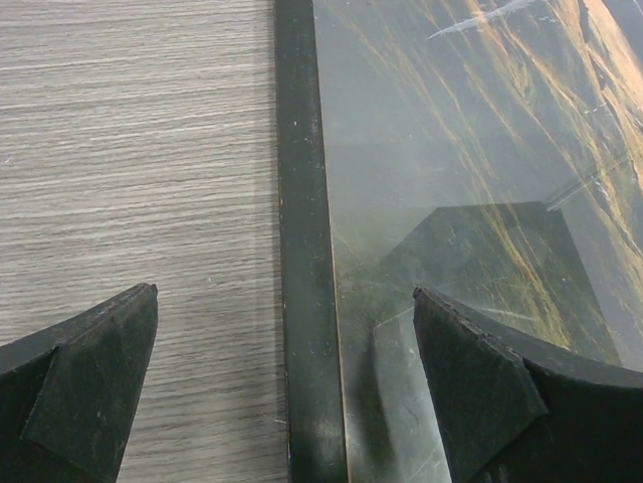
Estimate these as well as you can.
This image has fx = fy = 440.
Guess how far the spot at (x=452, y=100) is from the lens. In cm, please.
Around 23.8 centimeters.

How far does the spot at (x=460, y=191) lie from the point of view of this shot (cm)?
The depth is 21.7 centimeters.

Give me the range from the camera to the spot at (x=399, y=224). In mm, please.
I'd say 206 millimeters.

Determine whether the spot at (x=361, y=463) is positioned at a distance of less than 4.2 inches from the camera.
No

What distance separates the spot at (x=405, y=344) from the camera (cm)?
Depth: 18.6 centimeters.

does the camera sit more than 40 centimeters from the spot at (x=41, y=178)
No

